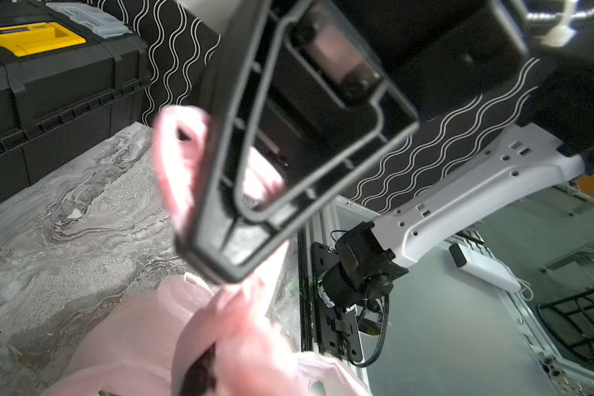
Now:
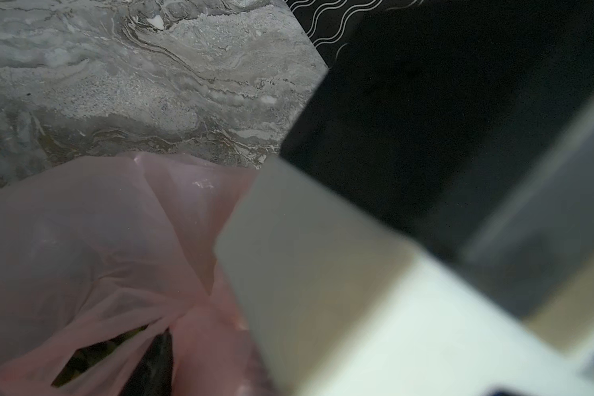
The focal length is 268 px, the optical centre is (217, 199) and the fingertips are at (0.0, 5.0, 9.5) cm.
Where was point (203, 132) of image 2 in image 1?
[141, 269]
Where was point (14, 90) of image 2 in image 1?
out of view
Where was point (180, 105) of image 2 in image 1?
[115, 261]
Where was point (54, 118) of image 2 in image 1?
[25, 336]
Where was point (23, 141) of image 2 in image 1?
[8, 370]
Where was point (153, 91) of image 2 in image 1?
[92, 264]
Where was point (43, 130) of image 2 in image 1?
[20, 351]
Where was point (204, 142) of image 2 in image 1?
[145, 275]
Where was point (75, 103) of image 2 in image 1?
[36, 314]
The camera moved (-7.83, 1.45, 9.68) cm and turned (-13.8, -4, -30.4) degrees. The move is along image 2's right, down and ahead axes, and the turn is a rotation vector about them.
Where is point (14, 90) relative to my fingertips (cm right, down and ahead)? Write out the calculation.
In image 1: out of view, so can't triangulate
Depth by eye ≈ 22.5 cm
Right of the camera ≈ -17.0 cm
Down from the camera ≈ -8.5 cm
Offset = (right, down, depth) - fingertips = (-17.0, -8.5, 22.5) - (0.0, 5.0, 9.5) = (-17.0, -13.5, 13.0) cm
Is that point where the fingertips would close? no
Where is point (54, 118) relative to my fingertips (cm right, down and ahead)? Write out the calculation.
In image 1: (25, 336)
Lens distortion: small, but non-square pixels can throw off triangulation
Depth by eye ≈ 23.5 cm
Right of the camera ≈ -14.2 cm
Down from the camera ≈ -6.6 cm
Offset = (right, down, depth) - fingertips = (-14.2, -6.6, 23.5) - (0.0, 5.0, 9.5) = (-14.2, -11.6, 14.0) cm
Is that point where the fingertips would close? no
